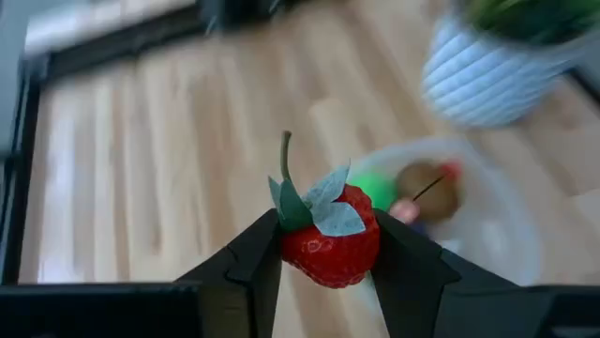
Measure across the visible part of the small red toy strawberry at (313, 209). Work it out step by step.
Physical size: about 3.1 cm
Edge pixels: (278, 215), (370, 200)
Size in the image = sqrt((370 - 278)^2 + (215 - 200)^2) = 93 px
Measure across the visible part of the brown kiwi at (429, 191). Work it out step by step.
Physical size: about 6.2 cm
Edge pixels: (406, 167), (452, 215)
Size in the image = sqrt((452 - 406)^2 + (215 - 167)^2) = 66 px
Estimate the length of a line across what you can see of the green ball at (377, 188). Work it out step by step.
Physical size: about 4.1 cm
Edge pixels: (362, 174), (392, 203)
Size in the image = sqrt((392 - 362)^2 + (203 - 174)^2) = 42 px
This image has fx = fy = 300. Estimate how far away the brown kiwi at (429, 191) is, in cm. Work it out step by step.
Distance from the camera = focal length * physical size / size in the image = 300 * 6.2 / 66 = 28.2 cm
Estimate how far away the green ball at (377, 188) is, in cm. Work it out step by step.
Distance from the camera = focal length * physical size / size in the image = 300 * 4.1 / 42 = 29.3 cm
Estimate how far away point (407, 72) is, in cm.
41.1
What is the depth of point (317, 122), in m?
0.397
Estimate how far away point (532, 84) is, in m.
0.287
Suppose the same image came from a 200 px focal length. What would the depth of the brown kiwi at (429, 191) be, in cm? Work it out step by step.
Distance from the camera = focal length * physical size / size in the image = 200 * 6.2 / 66 = 18.8 cm
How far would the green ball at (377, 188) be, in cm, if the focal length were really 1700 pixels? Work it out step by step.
Distance from the camera = focal length * physical size / size in the image = 1700 * 4.1 / 42 = 166.0 cm
